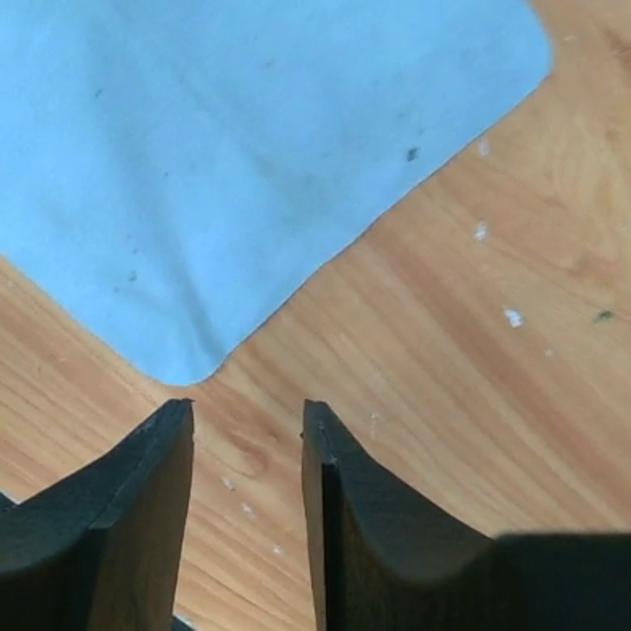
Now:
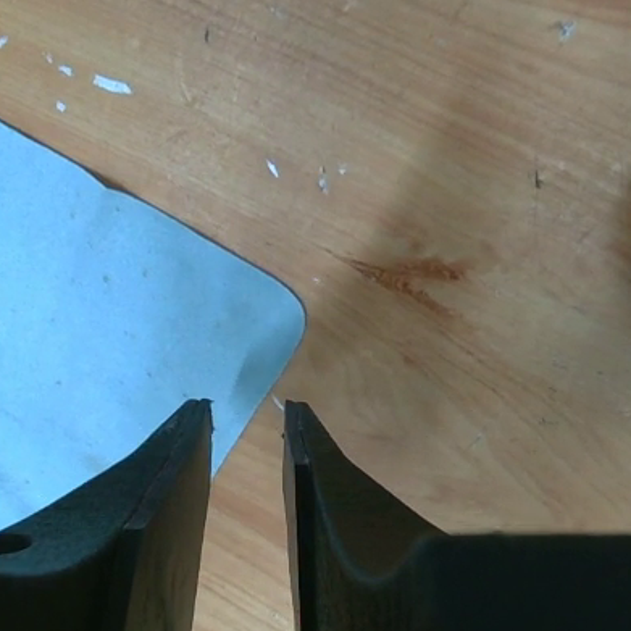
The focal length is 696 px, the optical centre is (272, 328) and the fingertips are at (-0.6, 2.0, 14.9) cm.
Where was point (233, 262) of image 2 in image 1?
out of view
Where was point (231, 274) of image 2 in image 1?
[507, 5]
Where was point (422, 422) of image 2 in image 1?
[593, 195]
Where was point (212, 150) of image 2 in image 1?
out of view
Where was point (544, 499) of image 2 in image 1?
out of view
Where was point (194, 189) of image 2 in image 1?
out of view
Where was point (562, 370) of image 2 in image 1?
out of view
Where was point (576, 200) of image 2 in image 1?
out of view
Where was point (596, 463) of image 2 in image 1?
out of view
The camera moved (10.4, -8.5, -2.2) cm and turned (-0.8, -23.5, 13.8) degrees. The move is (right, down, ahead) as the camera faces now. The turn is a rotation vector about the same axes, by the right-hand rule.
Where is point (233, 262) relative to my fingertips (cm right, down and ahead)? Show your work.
Same point in image 1: out of view, so can't triangulate
Depth by eye ≈ 15.3 cm
Right of the camera = (x − centre x) × depth / focal length = (233 − 272) × 15.3 / 696 = -0.9 cm
Down from the camera = (y − centre y) × depth / focal length = (262 − 328) × 15.3 / 696 = -1.5 cm
From the fingertips = (right, down, depth) − fingertips = (-0.9, -1.5, 15.3) − (-0.6, 2.0, 14.9) = (-0.3, -3.5, 0.4) cm
Between the fingers? no
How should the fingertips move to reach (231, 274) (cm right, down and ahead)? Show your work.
Same point in image 1: (507, 5)
Lens distortion: small
Without the rotation = (507, 5) rotated by (0.8, 23.5, -13.8) degrees = (781, -186)
Disparity in x = 781 − 231 = 550 px
Pixels from centre = 781 − 272 = 509 px
Depth = (focal length × move right − pixels from centre × move ahead) / disparity = (696 × 10.4 − 509 × (-2.2)) / 550 = (7238.4 − (-1119.8)) / 550 = 8358.2 / 550 = 15.2 cm
Right of the camera = (x − centre x) × depth / focal length = (231 − 272) × 15.2 / 696 = -0.9 cm
Down from the camera = (y − centre y) × depth / focal length = (274 − 328) × 15.2 / 696 = -1.2 cm
From the fingertips = (right, down, depth) − fingertips = (-0.9, -1.2, 15.2) − (-0.6, 2.0, 14.9) = (-0.3, -3.2, 0.3) cm
Between the fingers? no
